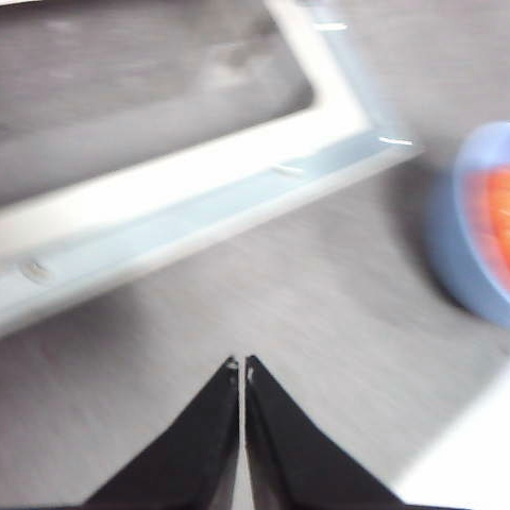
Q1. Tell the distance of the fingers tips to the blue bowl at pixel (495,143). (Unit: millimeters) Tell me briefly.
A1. I estimate 268 mm.

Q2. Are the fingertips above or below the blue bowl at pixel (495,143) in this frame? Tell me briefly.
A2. In the frame, the fingertips are below the blue bowl at pixel (495,143).

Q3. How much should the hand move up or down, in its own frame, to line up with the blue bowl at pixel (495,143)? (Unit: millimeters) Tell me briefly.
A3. The gripper should go 29 mm up.

